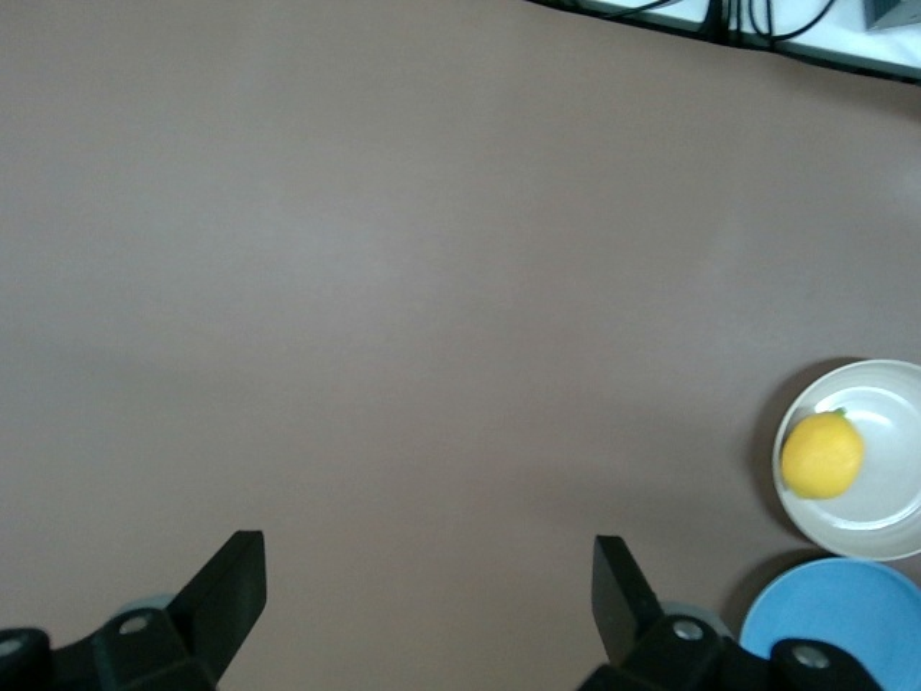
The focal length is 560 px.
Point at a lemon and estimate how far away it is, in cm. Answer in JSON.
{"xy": [823, 449], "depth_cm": 51.0}
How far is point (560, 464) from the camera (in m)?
0.58
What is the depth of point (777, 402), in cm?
56.5
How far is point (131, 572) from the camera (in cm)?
60.2
